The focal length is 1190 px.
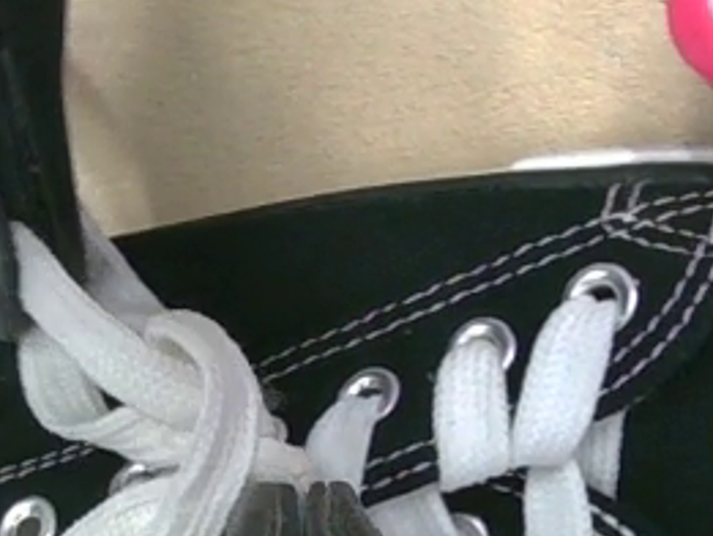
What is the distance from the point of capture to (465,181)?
169mm

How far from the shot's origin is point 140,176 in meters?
0.21

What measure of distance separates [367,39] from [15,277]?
7.9cm

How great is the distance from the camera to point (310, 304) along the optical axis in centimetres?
17.0

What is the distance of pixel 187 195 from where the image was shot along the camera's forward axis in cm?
20.7

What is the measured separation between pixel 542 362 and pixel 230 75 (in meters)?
0.09

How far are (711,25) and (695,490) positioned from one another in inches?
2.27

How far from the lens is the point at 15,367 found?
17.3cm

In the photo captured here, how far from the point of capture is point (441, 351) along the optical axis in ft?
0.53

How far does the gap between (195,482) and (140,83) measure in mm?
93

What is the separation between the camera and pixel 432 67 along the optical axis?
20.0 cm

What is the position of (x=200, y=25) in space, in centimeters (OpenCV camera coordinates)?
(-2.7, -4.1, 20.9)

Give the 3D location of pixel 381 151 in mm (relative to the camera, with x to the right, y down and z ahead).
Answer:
(4, -19, 200)

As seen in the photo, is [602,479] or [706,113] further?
[706,113]

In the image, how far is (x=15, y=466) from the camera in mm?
167

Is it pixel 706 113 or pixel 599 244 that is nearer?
pixel 599 244

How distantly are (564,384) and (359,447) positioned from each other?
0.03m

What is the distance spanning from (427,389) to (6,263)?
0.187 feet

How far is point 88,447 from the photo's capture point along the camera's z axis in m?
0.16

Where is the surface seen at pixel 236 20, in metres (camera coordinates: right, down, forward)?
(-0.021, -0.042, 0.208)
